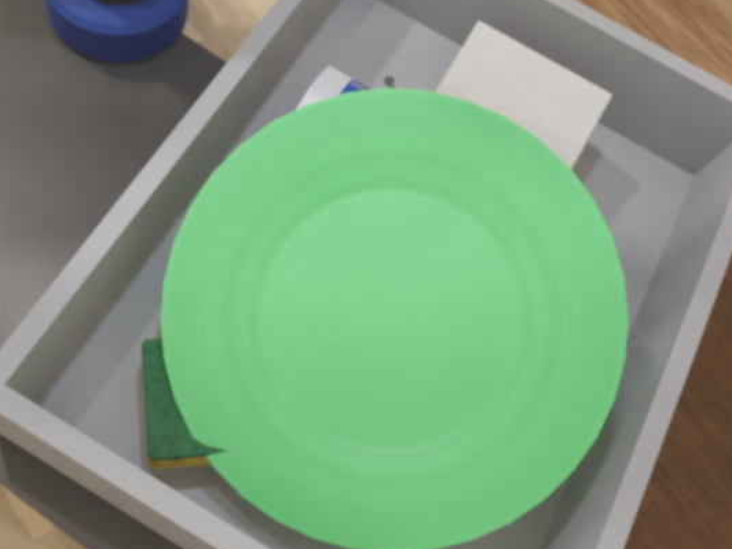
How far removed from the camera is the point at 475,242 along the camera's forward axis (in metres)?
0.44

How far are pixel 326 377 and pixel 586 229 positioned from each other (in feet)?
0.49

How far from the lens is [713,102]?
0.55 meters

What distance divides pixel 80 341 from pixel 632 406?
11.94 inches

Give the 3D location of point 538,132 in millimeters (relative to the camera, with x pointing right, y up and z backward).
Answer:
(105, 87, -531)

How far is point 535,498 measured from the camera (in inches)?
16.83

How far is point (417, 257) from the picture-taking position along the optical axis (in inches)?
17.44

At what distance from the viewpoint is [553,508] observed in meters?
0.49

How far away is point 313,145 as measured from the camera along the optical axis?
1.429 ft

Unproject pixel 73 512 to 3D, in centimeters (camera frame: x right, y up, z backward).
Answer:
(-15.3, -12.4, -43.1)

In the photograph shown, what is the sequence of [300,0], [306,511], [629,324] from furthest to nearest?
[629,324]
[300,0]
[306,511]

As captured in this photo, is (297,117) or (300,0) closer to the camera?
(297,117)

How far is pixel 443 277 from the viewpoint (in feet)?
1.45

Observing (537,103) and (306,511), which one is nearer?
(306,511)

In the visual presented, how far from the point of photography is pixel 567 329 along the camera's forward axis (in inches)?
17.12

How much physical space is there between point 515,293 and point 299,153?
13.2 centimetres

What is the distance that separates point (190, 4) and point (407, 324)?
291 mm

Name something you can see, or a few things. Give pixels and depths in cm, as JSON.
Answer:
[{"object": "plate", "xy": [394, 319], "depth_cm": 44.2}]
